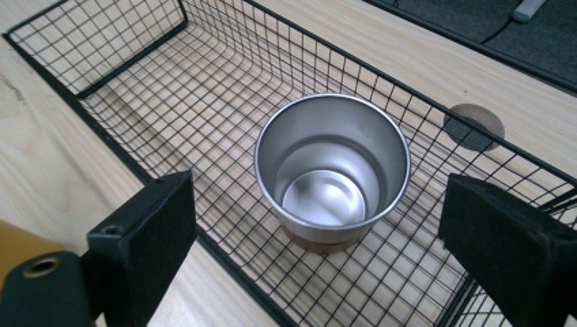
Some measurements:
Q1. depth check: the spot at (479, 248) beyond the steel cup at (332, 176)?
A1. No.

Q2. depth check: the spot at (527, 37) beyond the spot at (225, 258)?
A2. Yes.

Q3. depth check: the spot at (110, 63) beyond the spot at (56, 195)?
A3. Yes.

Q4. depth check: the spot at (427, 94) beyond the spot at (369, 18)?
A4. No.

